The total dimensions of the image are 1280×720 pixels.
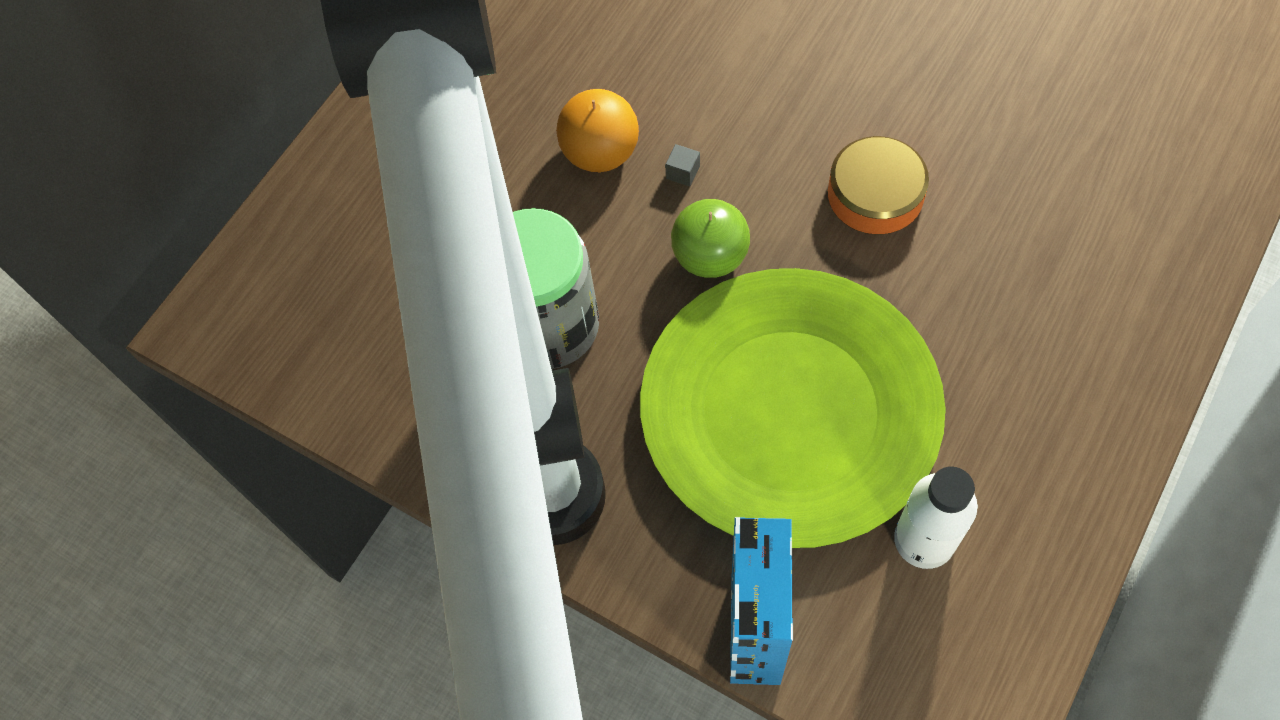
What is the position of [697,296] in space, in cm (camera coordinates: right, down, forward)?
(5.0, -5.5, 107.7)

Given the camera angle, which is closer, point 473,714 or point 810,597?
point 473,714

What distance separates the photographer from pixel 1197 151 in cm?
111.1

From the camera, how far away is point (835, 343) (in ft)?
3.431

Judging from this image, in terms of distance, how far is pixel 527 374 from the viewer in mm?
779

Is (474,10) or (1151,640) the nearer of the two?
(474,10)

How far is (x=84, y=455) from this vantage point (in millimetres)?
1975

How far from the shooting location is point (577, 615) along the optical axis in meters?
1.824

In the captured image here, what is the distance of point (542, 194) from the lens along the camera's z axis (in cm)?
112.9

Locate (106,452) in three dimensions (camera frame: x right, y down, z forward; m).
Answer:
(-0.848, 0.147, 1.975)

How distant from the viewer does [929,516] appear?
2.891 feet

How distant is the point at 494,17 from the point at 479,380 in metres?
0.790

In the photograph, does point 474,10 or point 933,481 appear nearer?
point 474,10

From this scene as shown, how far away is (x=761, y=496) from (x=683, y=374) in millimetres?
122

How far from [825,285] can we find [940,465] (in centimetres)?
17.9

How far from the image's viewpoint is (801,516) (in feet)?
3.202

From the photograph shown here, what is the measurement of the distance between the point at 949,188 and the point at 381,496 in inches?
22.20
